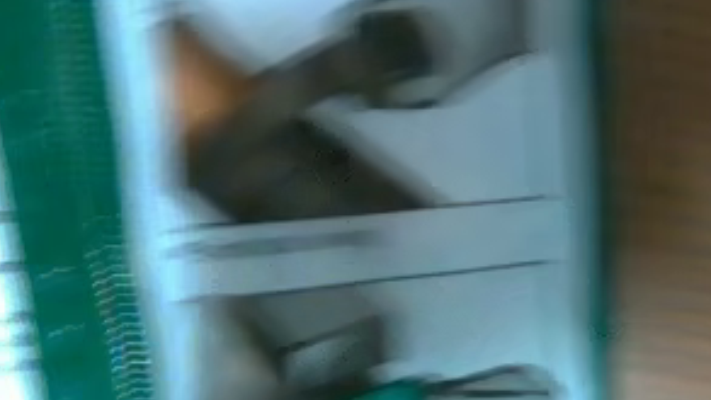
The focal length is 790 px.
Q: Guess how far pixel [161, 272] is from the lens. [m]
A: ~0.109m
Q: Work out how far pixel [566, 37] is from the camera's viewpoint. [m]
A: ~0.109m
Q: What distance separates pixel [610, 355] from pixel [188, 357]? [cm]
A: ~6.4cm
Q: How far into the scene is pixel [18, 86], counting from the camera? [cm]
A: ~11.3cm
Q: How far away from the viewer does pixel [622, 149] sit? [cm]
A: ~11.9cm
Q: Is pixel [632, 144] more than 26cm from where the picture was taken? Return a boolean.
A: False
